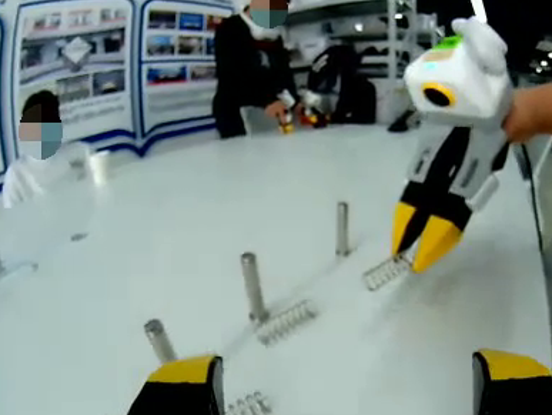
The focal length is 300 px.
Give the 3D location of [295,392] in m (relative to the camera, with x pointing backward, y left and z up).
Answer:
(-0.163, -0.007, -0.115)

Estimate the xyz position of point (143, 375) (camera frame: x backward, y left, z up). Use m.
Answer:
(-0.181, 0.103, -0.118)

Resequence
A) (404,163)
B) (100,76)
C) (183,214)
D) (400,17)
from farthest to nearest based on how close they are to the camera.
(400,17) → (100,76) → (404,163) → (183,214)

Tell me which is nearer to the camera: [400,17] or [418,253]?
[418,253]

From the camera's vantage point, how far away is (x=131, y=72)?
6.336 feet

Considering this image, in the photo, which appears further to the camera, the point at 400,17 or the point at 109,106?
the point at 400,17

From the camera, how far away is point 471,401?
0.127m

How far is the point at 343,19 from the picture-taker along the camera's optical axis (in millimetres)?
2535

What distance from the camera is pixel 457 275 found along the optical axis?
250mm

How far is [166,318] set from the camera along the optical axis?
24.2 centimetres

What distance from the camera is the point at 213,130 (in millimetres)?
2646

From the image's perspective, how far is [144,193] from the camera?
621 millimetres

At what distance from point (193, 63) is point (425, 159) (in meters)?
2.539

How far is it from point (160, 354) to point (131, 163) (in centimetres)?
99.7

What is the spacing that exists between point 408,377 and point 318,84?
235.5 cm

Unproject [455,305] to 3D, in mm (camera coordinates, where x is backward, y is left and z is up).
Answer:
(-212, -148, -84)

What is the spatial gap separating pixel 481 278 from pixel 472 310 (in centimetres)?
5.5

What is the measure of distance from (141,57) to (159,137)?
65.9 cm

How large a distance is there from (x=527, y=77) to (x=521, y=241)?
4847 millimetres

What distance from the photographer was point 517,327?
169 mm

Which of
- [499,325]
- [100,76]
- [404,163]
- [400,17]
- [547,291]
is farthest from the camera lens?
[400,17]

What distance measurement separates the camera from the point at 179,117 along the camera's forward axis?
7.743 ft

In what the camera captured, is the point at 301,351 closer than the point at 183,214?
Yes
